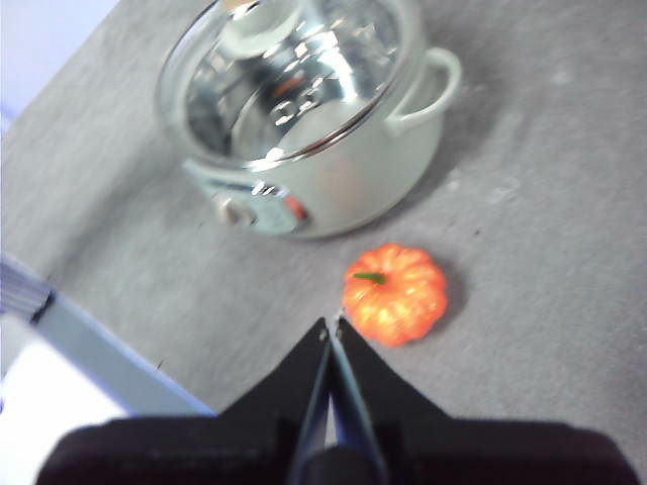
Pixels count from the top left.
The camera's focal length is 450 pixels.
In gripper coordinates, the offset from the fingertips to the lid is 7.1cm left, 5.6cm up and 42.2cm forward.
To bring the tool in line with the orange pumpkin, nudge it right.
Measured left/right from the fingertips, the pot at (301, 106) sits 3.3cm left.
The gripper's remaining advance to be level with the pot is 43.0cm.
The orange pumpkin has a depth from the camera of 35.2cm.
